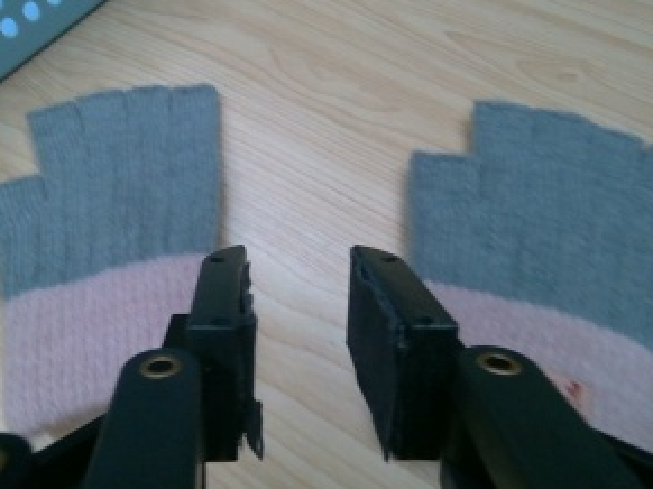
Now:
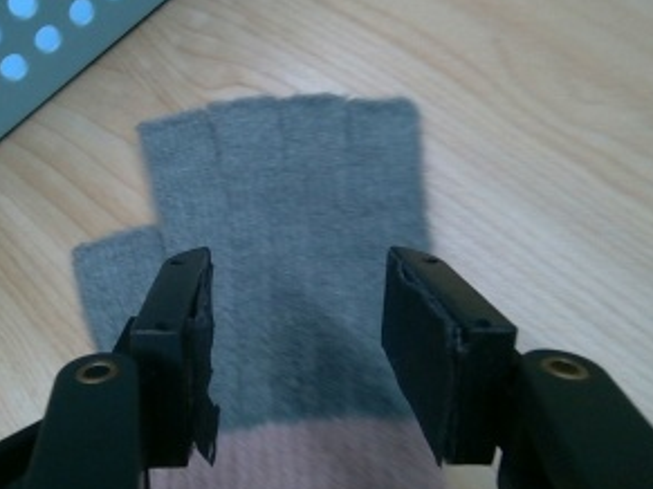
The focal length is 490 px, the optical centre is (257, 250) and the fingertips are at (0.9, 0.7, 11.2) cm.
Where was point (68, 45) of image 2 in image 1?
out of view
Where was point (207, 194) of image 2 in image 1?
[74, 150]
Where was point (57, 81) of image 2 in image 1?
out of view
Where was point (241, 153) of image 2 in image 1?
[98, 124]
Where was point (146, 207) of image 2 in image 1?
[34, 166]
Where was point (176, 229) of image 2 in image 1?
[52, 174]
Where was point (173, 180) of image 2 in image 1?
[51, 145]
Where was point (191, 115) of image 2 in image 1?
[64, 104]
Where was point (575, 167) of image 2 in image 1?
[319, 116]
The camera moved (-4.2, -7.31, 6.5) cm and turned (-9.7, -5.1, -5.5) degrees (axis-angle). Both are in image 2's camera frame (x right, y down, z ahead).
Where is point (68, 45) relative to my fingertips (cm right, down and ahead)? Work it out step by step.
In image 1: out of view, so can't triangulate
Estimated depth ≈ 16.9 cm
Right of the camera = (x − centre x) × depth ÷ focal length = (68 − 257) × 16.9 ÷ 490 = -6.5 cm
Down from the camera = (y − centre y) × depth ÷ focal length = (45 − 250) × 16.9 ÷ 490 = -7.1 cm
Offset = (right, down, depth) − fingertips = (-6.5, -7.1, 16.9) − (0.9, 0.7, 11.2) = (-7.4, -7.8, 5.7) cm
Between the fingers? no
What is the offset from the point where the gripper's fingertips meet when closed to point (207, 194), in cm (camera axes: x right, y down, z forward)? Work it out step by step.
In image 1: (74, 150)
Lens distortion: small
Corrected for the turn = (74, 150) rotated by (9.7, 5.1, 5.5) degrees = (129, 48)
Disparity in y = 48 − 194 = -146 px
Pixels from centre = 48 − 250 = -202 px
Depth = (focal length × move down − pixels from centre × move ahead) ÷ disparity = (490 × (-7.31) − (-202) × 6.5) ÷ (-146) = (-3581.9 − (-1313)) ÷ (-146) = -2268.9 ÷ (-146) = 15.5 cm
Right of the camera = (x − centre x) × depth ÷ focal length = (207 − 257) × 15.5 ÷ 490 = -1.6 cm
Down from the camera = (y − centre y) × depth ÷ focal length = (194 − 250) × 15.5 ÷ 490 = -1.8 cm
Offset = (right, down, depth) − fingertips = (-1.6, -1.8, 15.5) − (0.9, 0.7, 11.2) = (-2.5, -2.5, 4.3) cm
Between the fingers? no
